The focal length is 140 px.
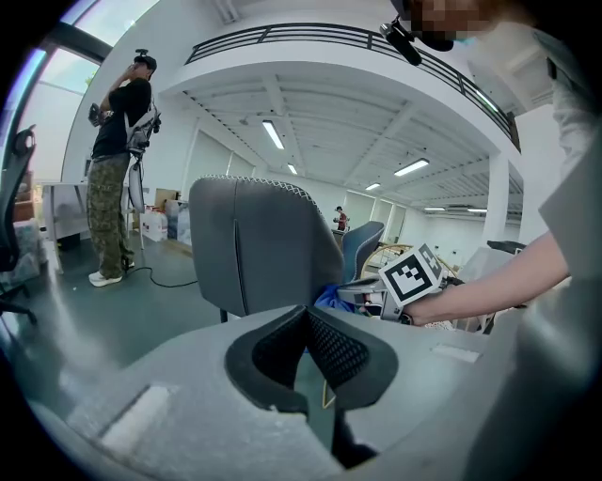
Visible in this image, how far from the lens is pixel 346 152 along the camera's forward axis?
331.4 centimetres

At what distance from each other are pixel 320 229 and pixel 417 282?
0.166 m

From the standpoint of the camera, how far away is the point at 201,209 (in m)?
0.265

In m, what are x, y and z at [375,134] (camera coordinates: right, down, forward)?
(1.301, -1.890, 2.073)

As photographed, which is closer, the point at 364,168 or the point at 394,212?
the point at 364,168

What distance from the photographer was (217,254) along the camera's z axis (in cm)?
29.8

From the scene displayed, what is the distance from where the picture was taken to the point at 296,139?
10.444 ft

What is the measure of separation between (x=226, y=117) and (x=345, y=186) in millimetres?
4475

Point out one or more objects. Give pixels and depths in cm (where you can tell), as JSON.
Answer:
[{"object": "person", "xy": [117, 169]}, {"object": "blue cloth", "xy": [332, 299], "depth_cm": 28.6}]

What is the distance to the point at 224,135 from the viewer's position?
10.106 feet

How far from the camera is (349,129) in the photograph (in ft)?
7.445

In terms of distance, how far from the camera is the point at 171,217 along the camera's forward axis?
2.105 metres

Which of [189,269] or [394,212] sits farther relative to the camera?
[394,212]

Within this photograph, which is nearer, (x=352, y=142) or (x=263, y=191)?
(x=263, y=191)

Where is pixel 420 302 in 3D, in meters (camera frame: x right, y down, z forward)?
(0.184, 0.099, 0.175)

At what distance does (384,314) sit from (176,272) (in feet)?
5.407

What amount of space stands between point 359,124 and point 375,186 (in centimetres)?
283.6

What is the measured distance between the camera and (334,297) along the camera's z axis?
289mm
